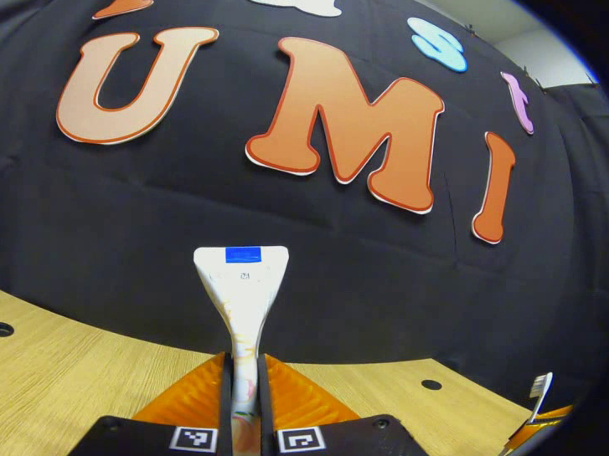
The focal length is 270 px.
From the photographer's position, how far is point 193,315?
42.9cm

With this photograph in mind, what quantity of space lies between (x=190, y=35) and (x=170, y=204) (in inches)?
15.02

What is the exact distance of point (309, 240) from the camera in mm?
466

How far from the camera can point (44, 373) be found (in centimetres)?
18.8

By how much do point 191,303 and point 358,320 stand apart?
340 mm

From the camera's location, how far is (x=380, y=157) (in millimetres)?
477

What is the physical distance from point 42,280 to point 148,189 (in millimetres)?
329

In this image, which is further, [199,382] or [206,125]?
[206,125]

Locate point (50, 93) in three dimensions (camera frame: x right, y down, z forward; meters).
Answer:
(-0.486, -0.337, 0.290)

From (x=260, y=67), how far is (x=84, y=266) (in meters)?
0.528

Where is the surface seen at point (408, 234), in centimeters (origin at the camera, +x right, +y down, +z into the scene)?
(21.9, 1.4, 53.1)

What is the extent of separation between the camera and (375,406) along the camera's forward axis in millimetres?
390

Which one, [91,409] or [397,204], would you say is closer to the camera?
[91,409]

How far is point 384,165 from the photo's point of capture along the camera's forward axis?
48.1cm

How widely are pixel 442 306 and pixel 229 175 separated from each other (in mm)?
597

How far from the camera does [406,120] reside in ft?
1.596

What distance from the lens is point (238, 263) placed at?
0.476ft

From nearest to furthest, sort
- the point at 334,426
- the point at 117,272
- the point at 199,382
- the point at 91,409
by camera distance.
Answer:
the point at 334,426, the point at 199,382, the point at 91,409, the point at 117,272

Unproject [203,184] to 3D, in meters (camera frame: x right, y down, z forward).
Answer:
(-0.160, -0.081, 0.402)

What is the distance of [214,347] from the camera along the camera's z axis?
0.452 m

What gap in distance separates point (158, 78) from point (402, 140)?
473 millimetres

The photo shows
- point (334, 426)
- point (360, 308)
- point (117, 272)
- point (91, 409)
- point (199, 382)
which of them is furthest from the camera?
point (360, 308)

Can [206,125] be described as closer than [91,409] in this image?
No
